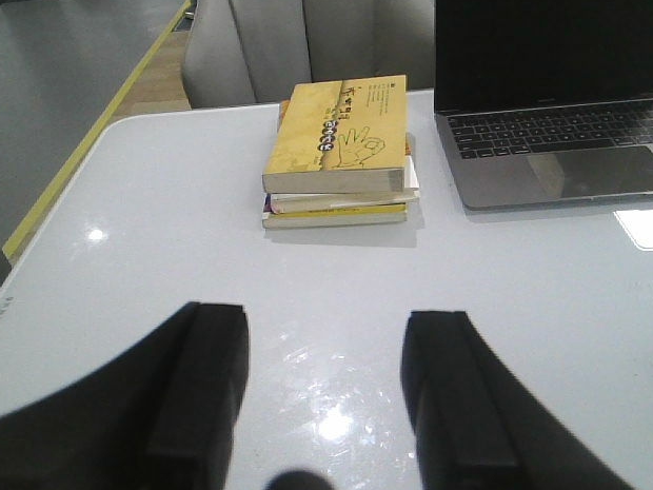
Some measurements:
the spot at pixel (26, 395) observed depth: 42.8 cm
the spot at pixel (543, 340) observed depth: 41.9 cm
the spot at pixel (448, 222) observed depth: 53.8 cm
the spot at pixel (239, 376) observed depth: 10.5 cm
